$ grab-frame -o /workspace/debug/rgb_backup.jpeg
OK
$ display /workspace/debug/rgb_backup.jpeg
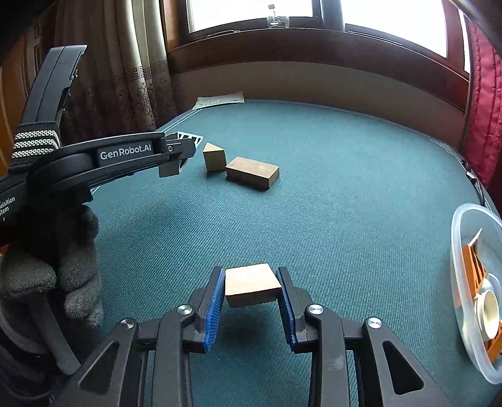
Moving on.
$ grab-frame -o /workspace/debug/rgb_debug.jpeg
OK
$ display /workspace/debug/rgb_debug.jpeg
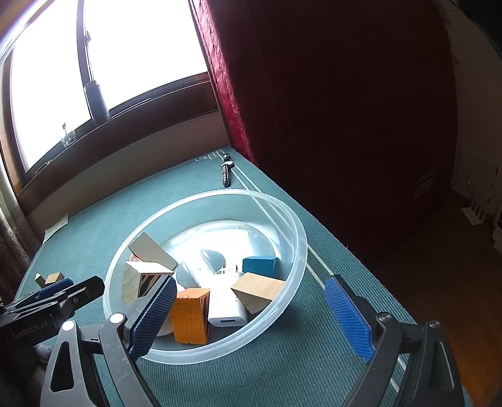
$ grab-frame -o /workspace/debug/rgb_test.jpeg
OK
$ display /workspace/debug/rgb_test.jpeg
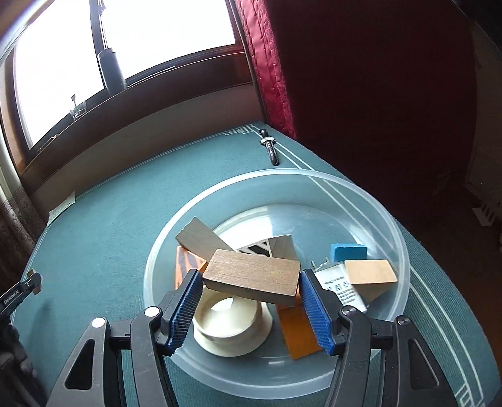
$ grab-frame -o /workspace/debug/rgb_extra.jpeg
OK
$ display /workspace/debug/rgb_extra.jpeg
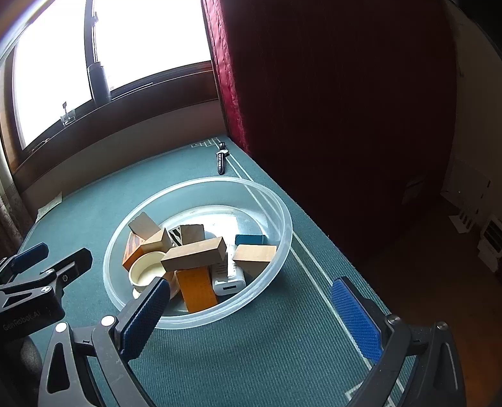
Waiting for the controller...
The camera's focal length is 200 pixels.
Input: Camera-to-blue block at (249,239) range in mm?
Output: 210 millimetres.
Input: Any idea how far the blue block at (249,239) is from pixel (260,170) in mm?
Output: That's roughly 200 millimetres.
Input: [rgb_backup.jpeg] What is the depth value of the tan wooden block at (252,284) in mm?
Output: The camera is 98 millimetres from the tan wooden block at (252,284).
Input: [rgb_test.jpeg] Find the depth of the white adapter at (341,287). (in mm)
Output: It's 120 millimetres away.
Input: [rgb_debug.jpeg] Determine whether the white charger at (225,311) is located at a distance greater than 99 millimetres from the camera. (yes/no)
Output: yes
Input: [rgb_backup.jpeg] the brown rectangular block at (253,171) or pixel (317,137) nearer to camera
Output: The brown rectangular block at (253,171) is closer.
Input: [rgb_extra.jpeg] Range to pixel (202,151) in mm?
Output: Pixel (202,151) sits about 520 millimetres away.
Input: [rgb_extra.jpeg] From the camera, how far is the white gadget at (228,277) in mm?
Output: 167 millimetres or so.
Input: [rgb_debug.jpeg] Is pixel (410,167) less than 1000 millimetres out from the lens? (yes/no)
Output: yes
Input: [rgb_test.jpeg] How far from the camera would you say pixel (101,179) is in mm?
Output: 546 millimetres, roughly.
